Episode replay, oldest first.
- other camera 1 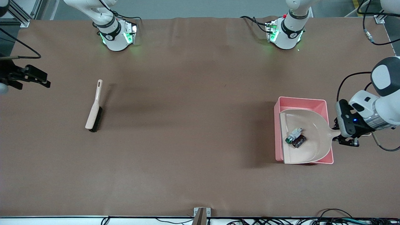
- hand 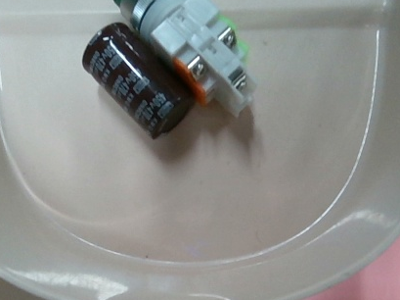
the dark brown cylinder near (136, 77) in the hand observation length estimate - 2.4 in
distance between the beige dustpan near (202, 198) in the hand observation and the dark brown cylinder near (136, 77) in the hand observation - 2.7 in
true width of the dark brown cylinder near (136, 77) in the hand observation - 1.2 in
